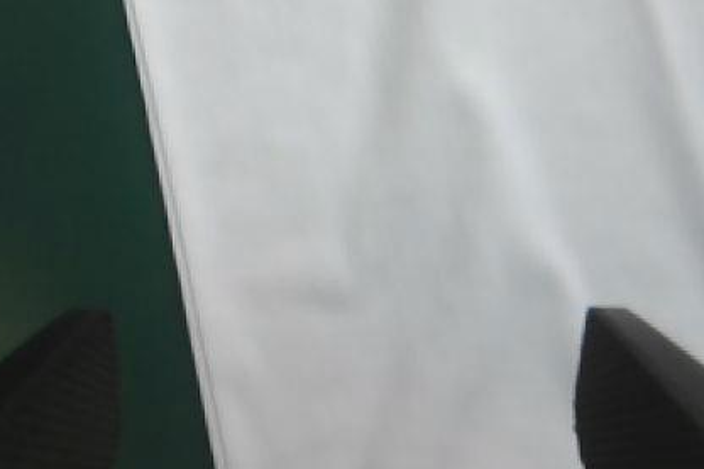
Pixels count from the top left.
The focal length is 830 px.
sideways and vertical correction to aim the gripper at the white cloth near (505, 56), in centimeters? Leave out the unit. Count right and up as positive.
[+4.9, +0.7]
